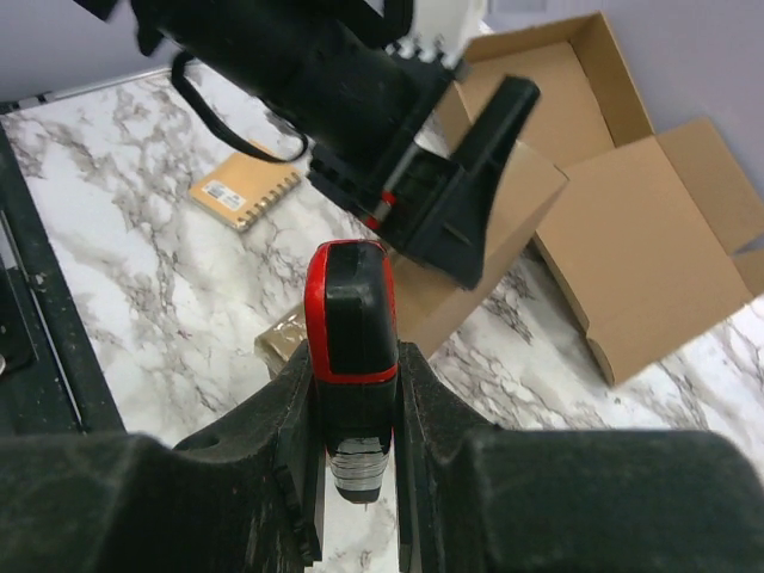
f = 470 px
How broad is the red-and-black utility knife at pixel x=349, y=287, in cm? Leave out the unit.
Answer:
1.7
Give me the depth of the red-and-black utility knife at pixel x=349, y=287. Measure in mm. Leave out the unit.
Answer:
85
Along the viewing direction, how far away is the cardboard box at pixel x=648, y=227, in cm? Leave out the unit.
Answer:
56.0
